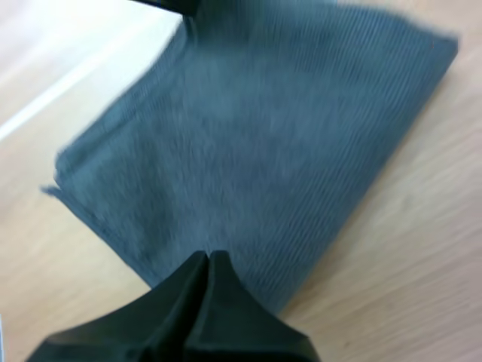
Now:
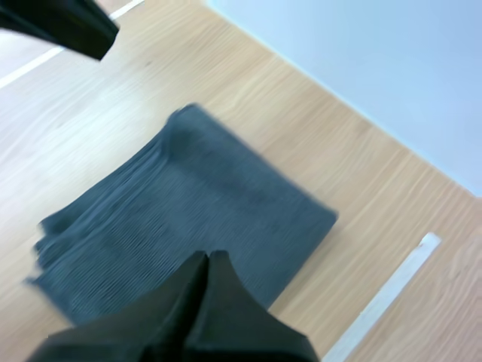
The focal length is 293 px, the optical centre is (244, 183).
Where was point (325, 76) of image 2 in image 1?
out of view
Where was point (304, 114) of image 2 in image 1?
out of view
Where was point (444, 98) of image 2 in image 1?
out of view
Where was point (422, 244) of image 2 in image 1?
out of view
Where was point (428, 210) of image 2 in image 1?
out of view
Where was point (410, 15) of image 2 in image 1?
out of view
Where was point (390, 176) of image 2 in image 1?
out of view
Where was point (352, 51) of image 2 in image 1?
out of view
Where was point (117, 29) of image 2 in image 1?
out of view
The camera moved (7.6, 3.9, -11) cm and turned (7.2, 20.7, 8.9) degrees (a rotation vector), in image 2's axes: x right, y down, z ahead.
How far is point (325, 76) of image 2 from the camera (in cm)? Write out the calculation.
Match in image 1: out of view, so can't triangulate
Depth by eye ~ 30.1 cm
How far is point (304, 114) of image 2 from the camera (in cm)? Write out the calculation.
Match in image 1: out of view, so can't triangulate
Depth by eye ~ 29.9 cm
